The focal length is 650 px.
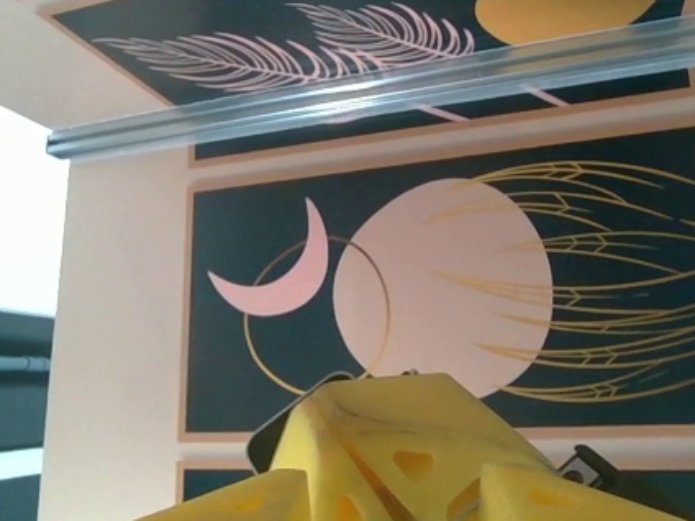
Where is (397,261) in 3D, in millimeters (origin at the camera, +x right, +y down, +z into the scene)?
(58, 1, 749)

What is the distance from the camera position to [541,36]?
2.280 feet

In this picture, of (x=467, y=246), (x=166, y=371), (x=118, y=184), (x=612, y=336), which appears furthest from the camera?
(x=118, y=184)

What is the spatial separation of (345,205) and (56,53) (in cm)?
35.9

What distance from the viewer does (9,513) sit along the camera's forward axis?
2.01 m

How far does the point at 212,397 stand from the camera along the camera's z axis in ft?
2.61

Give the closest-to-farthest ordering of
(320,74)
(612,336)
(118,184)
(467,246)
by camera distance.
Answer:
(612,336) < (467,246) < (320,74) < (118,184)

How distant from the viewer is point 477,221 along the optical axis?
2.382ft

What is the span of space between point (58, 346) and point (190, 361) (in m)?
0.21

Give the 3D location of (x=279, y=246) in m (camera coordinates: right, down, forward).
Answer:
(-0.083, -0.017, 0.802)

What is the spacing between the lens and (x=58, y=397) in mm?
875

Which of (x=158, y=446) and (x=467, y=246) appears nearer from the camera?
(x=467, y=246)

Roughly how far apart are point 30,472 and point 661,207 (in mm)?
2084

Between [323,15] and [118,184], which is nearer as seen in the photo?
[323,15]

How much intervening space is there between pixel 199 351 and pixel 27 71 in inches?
15.00

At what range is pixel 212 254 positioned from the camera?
832 mm

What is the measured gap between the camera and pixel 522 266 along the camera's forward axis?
0.70 meters

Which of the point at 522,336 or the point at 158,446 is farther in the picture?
the point at 158,446

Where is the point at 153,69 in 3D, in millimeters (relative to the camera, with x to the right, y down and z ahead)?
(-223, -220, 755)

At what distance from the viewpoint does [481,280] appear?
71.2cm

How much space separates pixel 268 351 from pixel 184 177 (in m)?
0.26

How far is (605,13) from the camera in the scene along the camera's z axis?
651mm

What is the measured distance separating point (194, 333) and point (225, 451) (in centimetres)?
15.0
